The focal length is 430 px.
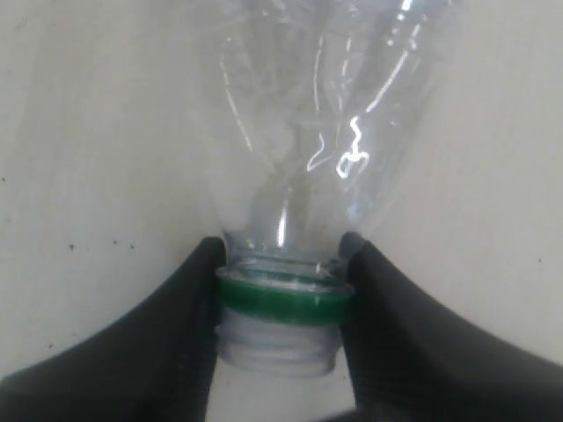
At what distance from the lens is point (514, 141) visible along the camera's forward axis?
0.129 meters

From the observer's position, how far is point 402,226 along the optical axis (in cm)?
12.7

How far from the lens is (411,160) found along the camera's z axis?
0.128m

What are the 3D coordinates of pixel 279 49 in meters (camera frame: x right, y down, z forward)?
(0.000, -0.041, 0.127)

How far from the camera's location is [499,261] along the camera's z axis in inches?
5.08

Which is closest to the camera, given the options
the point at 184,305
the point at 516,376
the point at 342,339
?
the point at 516,376

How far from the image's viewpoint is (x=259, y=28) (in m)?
0.125

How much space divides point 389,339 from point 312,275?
28 millimetres

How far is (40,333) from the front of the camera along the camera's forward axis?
4.73 inches

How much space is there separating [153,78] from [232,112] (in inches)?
0.93

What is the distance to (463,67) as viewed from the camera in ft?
0.422

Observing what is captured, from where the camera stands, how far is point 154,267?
0.401ft

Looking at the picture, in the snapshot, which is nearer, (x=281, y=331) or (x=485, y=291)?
(x=281, y=331)

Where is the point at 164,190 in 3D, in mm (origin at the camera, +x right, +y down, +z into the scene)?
(-32, 0, 123)

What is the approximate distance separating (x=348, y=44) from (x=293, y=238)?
6.0 centimetres

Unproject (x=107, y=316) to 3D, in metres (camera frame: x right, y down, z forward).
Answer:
(-0.048, 0.035, 0.121)

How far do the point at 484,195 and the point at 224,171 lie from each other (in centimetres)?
7.7

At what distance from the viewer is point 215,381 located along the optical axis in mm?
123

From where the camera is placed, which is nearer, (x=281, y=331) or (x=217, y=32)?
(x=281, y=331)

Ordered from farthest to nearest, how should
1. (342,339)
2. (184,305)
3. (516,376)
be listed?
1. (342,339)
2. (184,305)
3. (516,376)

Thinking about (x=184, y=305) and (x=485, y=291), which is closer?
(x=184, y=305)

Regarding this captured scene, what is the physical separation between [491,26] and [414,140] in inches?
1.59
